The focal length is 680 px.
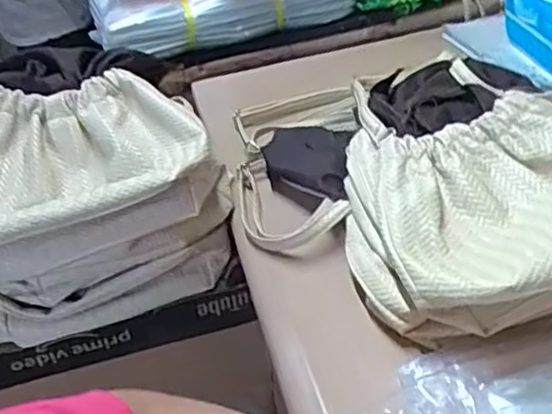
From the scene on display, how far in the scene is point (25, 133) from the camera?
0.812m

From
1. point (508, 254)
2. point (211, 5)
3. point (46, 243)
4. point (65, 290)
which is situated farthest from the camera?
point (211, 5)

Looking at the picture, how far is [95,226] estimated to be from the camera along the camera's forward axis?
2.384 feet

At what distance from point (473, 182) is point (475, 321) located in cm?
15.8

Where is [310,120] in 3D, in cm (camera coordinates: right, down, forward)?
(5.0, -12.5, 98.7)

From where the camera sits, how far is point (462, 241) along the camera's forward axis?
0.607 meters

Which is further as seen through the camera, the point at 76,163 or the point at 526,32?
the point at 526,32

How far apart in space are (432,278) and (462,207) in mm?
110

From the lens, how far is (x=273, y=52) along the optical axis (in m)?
1.396

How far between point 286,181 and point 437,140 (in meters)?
0.216

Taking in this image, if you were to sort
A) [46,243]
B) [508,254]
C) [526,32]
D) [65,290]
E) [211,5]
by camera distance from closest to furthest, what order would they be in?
[508,254], [46,243], [65,290], [526,32], [211,5]

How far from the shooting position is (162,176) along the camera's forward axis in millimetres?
692

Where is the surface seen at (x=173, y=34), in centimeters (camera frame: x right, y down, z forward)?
(-20.1, -33.7, 132.6)

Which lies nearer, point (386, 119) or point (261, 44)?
point (386, 119)

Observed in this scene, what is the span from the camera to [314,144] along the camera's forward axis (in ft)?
2.805

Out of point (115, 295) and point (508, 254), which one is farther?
point (115, 295)

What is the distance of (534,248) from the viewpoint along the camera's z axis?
56.1 cm

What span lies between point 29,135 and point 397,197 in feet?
1.473

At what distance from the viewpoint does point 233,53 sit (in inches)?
53.70

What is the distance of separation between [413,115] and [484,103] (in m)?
0.080

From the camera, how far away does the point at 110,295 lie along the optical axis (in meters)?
0.832

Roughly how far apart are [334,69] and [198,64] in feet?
0.958

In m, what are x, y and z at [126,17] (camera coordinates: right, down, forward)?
(-0.283, -0.359, 1.280)
